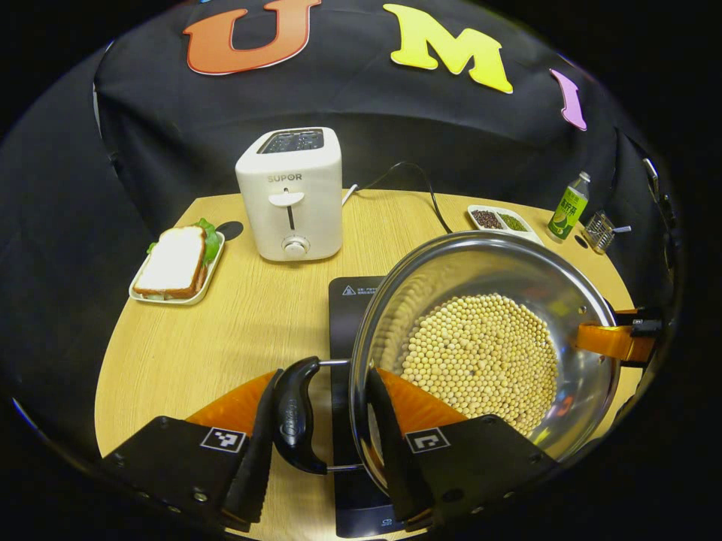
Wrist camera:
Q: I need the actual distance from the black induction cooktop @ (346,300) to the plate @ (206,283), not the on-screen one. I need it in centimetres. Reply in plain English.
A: The black induction cooktop @ (346,300) and the plate @ (206,283) are 18.3 centimetres apart.
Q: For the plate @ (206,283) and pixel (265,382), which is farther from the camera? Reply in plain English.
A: For the plate @ (206,283) versus pixel (265,382), the deeper object is the plate @ (206,283).
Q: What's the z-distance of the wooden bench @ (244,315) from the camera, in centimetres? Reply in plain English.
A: The distance between the lens and the wooden bench @ (244,315) is 25.7 centimetres.
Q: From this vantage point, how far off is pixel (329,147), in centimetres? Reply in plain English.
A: Pixel (329,147) has a depth from the camera of 25.5 centimetres.
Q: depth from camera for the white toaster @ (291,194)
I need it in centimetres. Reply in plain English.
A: The white toaster @ (291,194) sits 24.1 centimetres from the camera.
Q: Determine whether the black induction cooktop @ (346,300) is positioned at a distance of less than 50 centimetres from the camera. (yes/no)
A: Yes.
